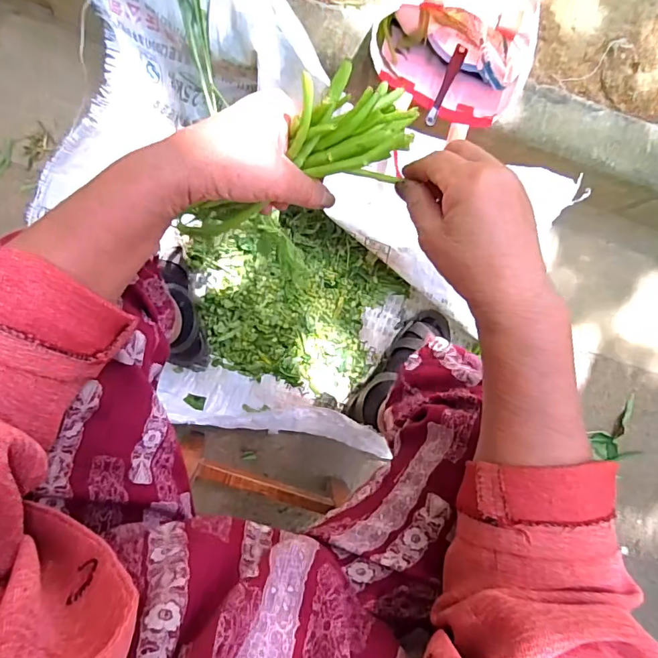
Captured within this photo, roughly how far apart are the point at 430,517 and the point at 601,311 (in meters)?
0.661

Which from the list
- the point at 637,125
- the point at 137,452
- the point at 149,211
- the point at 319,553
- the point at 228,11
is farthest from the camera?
the point at 637,125

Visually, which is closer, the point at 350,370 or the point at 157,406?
the point at 157,406

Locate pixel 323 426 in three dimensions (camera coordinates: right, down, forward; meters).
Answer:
(-0.008, 0.154, 0.736)

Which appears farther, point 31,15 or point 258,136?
point 31,15

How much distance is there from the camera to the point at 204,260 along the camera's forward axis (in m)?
0.752

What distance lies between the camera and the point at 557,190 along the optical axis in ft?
2.150

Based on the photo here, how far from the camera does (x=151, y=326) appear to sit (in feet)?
1.297

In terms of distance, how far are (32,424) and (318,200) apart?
0.229 meters

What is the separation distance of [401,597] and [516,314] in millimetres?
230

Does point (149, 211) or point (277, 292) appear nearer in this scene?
point (149, 211)

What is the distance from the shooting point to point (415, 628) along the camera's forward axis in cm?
34.2

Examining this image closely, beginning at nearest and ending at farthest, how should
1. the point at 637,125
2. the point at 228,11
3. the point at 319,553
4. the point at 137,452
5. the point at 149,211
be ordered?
the point at 149,211
the point at 319,553
the point at 137,452
the point at 228,11
the point at 637,125

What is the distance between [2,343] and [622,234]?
3.124 feet

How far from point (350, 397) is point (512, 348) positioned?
0.518 meters

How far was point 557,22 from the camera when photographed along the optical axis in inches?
30.42

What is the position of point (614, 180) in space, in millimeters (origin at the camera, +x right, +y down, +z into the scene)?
(461, -239, 752)

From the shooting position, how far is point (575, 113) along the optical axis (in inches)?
27.80

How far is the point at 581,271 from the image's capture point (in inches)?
33.06

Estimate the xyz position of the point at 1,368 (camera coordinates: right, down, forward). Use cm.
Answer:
(-17.8, 2.2, 25.3)

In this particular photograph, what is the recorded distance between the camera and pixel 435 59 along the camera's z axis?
66.8 cm

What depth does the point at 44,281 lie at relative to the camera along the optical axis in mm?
254

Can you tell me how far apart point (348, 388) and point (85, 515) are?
0.484 meters
